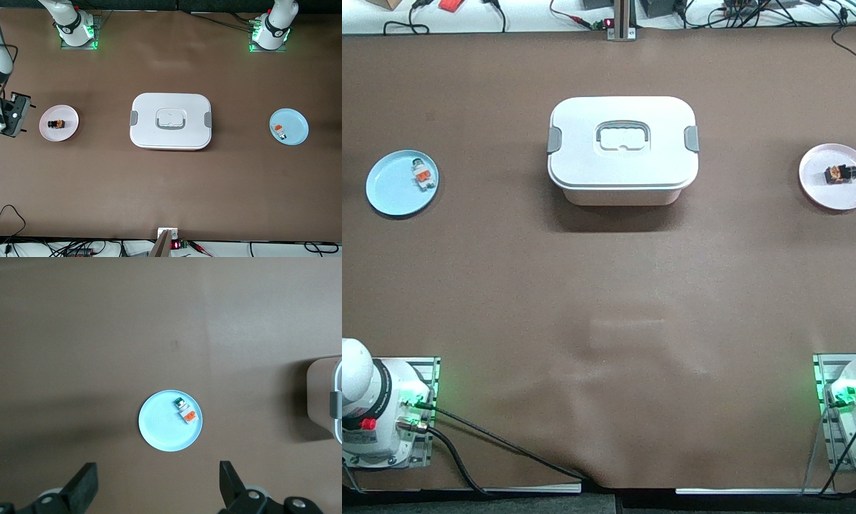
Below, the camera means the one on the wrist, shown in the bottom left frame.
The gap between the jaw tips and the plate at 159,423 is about 45 centimetres.
